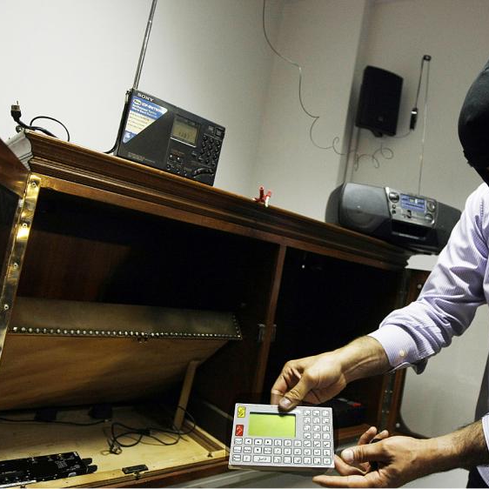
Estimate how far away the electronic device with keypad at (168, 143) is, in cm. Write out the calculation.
Edges: (121, 121), (221, 152)
Real size ≈ 20.4 cm
Size in the image = √((221 - 121)² + (152 - 121)²) = 105 px
Focal length ≈ 460 px
Depth = focal length · real size / size in the image = 460 · 20.4 / 105 = 89.4 cm
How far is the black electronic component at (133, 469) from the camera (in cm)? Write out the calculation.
Edges: (122, 471), (148, 467)
Real size ≈ 5.0 cm
Size in the image = √((148 - 122)² + (471 - 467)²) = 26 px
Depth = focal length · real size / size in the image = 460 · 5.0 / 26 = 88.5 cm
